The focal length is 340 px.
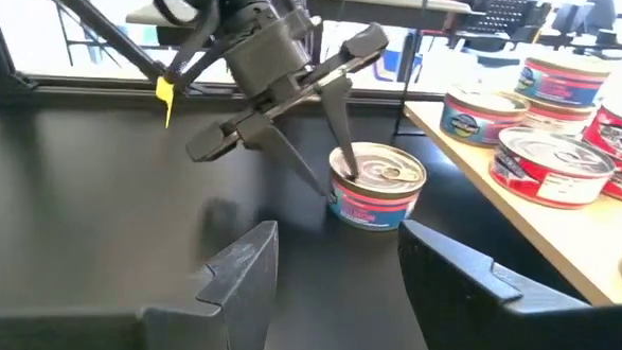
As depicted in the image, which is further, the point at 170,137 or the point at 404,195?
the point at 170,137

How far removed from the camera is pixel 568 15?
2252 millimetres

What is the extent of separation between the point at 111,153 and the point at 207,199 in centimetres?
13.5

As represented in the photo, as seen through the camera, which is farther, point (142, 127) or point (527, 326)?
point (142, 127)

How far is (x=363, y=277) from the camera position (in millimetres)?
246

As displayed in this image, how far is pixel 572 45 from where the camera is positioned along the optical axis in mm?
2294

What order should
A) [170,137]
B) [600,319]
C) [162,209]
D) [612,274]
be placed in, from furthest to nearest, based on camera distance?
[170,137] > [162,209] > [612,274] > [600,319]

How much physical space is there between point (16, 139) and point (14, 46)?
0.136 m

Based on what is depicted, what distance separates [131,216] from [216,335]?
0.256 meters

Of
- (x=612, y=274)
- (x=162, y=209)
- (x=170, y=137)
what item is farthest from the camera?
(x=170, y=137)

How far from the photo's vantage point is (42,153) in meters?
0.345

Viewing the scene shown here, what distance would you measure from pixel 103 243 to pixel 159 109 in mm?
269

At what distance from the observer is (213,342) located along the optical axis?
0.054 metres

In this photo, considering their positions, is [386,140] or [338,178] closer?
[338,178]

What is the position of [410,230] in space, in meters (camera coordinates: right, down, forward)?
(0.028, 0.015, 0.096)

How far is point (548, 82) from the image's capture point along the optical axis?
35.4cm

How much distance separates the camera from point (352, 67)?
0.272 m

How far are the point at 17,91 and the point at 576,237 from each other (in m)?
0.604

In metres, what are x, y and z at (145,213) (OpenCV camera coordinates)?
(-0.136, 0.032, 0.282)

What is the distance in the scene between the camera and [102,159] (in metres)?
0.346

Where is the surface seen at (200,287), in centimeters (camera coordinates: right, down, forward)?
(-2.1, 2.1, 6.5)

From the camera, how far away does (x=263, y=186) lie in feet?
1.092

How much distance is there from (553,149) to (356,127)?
0.241m
